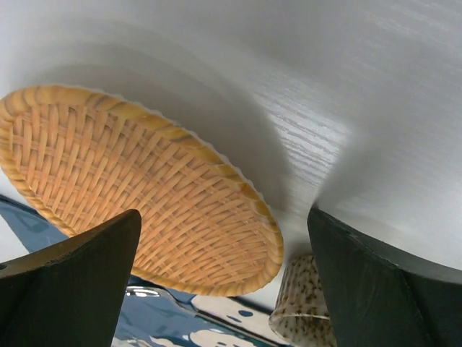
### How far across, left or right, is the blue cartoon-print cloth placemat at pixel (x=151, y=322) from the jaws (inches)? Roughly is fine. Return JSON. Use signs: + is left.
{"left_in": 5}

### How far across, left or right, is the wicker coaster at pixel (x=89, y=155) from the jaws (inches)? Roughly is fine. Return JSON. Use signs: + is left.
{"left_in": 3}

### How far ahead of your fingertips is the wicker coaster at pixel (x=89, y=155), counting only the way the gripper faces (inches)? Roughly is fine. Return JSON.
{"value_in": 1}

